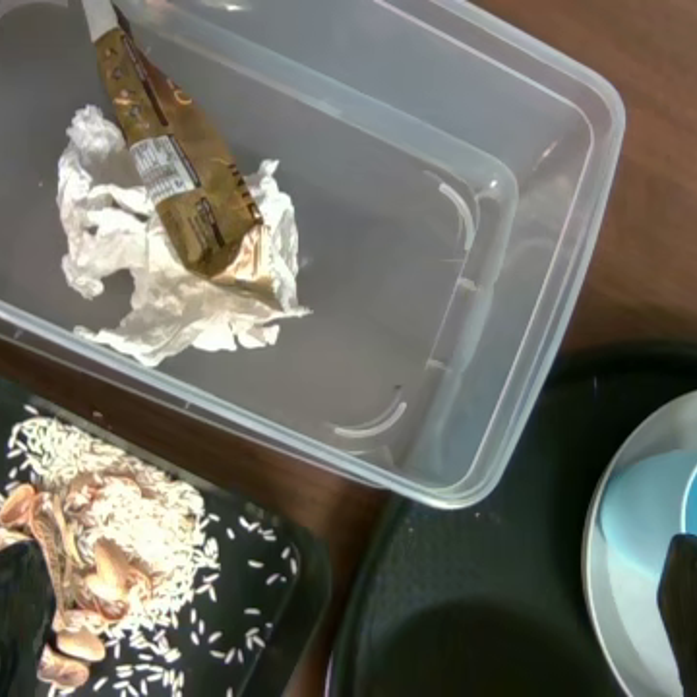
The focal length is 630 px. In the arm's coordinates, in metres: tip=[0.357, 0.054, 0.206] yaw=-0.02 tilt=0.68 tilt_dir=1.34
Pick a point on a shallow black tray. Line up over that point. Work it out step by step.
Shallow black tray: pixel (465, 622)
Going straight down, the gripper lands at: (284, 510)
Gap right in the picture: about 0.091 m
Gap up in the picture: about -0.054 m
Picture right, in the arm's axes = (cos(yaw), sin(yaw)) = (cos(-0.02), sin(-0.02)) = (1.000, -0.020)
Picture up, in the arm's axes = (-sin(yaw), cos(yaw)) = (0.020, 1.000)
Move = gap right * picture right + gap up * picture up = 0.091 * (1.000, -0.020) + (-0.054) * (0.020, 1.000) = (0.090, -0.056) m
Goal = tip + move = (0.357, 0.054) + (0.090, -0.056) = (0.447, -0.002) m
Distance to move = sqrt(0.090^2 + (-0.056)^2) = 0.106 m
Lined up before moving (within 0.02 m)? 0.106 >= 0.02, so no
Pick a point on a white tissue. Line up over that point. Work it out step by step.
White tissue: pixel (190, 312)
Going straight down, the gripper lands at: (284, 510)
Gap right in the picture: about -0.044 m
Gap up in the picture: about 0.082 m
Picture right, in the arm's axes = (cos(yaw), sin(yaw)) = (cos(-0.02), sin(-0.02)) = (1.000, -0.020)
Picture up, in the arm's axes = (-sin(yaw), cos(yaw)) = (0.020, 1.000)
Move = gap right * picture right + gap up * picture up = -0.044 * (1.000, -0.020) + 0.082 * (0.020, 1.000) = (-0.042, 0.083) m
Goal = tip + move = (0.357, 0.054) + (-0.042, 0.083) = (0.315, 0.137) m
Distance to move = sqrt((-0.042)^2 + 0.083^2) = 0.093 m
Lined up before moving (within 0.02 m)? 0.093 >= 0.02, so no
